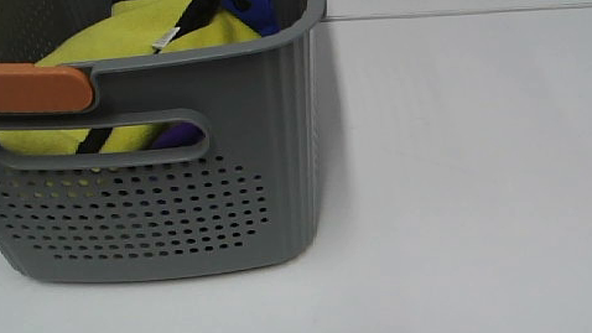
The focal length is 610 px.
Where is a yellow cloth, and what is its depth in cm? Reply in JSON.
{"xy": [155, 35], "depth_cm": 45.5}
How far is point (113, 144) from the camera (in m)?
0.35
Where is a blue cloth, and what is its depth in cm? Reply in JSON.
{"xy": [260, 8], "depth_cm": 56.3}
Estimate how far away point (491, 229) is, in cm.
45.5
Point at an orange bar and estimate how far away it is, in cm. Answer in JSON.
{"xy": [17, 87], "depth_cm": 28.4}
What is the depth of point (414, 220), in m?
0.46
